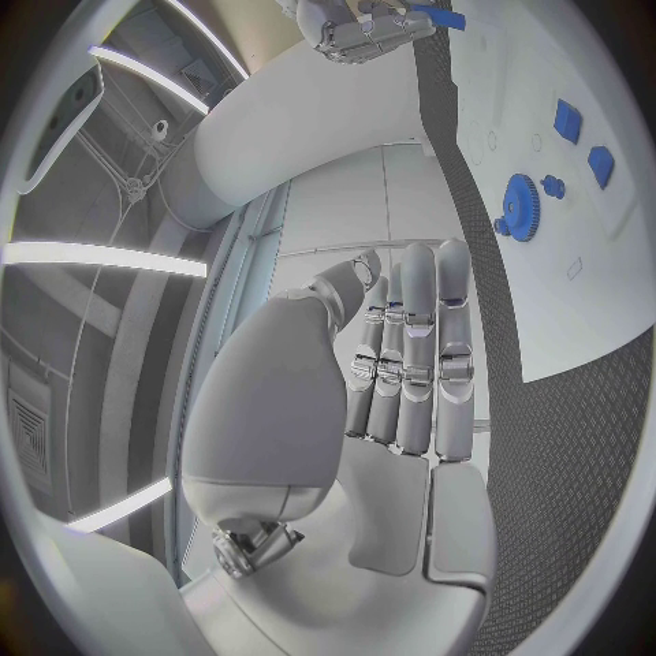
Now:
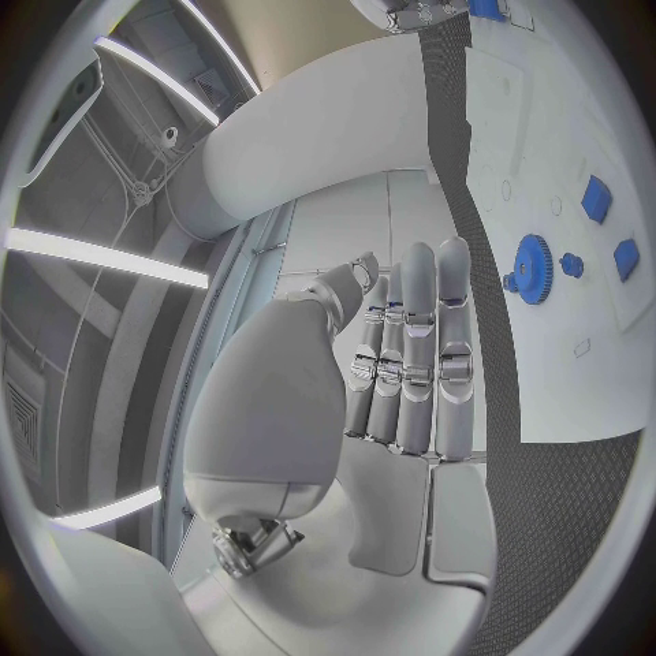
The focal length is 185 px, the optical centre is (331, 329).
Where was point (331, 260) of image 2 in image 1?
[328, 237]
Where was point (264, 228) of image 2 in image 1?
[260, 213]
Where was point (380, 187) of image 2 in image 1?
[375, 163]
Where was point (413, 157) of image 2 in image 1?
[406, 130]
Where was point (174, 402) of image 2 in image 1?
[179, 392]
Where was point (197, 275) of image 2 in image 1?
[195, 264]
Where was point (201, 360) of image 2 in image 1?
[204, 348]
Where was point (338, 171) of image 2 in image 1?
[331, 149]
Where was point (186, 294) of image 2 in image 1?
[185, 284]
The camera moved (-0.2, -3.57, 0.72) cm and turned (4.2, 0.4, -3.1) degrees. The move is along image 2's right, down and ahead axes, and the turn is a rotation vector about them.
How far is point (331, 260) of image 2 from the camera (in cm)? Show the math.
In image 1: (328, 237)
Lens distortion: too large to triangulate
Depth ≈ 129.5 cm
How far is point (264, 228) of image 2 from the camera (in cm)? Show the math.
In image 1: (260, 213)
Lens distortion: too large to triangulate
Depth ≈ 198.2 cm
